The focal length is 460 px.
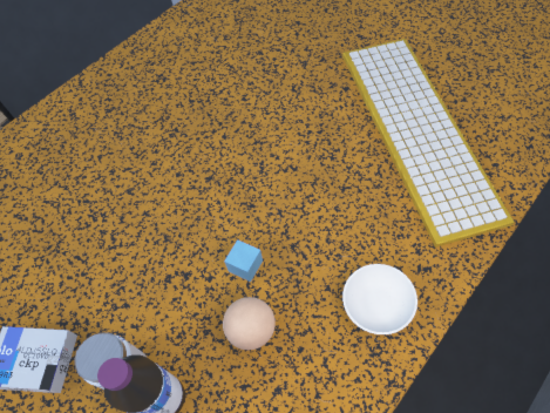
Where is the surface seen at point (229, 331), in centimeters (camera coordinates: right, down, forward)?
(-5.8, 16.1, 58.3)

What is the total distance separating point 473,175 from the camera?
28.53 inches

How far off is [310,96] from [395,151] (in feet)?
0.660

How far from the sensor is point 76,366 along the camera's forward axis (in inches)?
20.91

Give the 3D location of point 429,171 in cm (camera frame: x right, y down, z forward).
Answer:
(25.4, -5.7, 73.5)

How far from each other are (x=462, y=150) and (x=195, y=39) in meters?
0.574

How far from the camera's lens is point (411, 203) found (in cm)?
72.5

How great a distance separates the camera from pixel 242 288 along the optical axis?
67.2 cm

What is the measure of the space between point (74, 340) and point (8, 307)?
4.79 inches

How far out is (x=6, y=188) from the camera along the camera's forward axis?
2.613 feet

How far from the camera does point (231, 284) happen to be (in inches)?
26.61

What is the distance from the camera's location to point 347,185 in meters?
0.751

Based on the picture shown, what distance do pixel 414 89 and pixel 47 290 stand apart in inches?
27.36

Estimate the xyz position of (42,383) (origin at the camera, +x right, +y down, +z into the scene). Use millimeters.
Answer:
(-299, 228, 594)

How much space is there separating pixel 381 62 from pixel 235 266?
19.37 inches

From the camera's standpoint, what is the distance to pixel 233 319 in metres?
0.580

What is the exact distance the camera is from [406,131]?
2.557ft
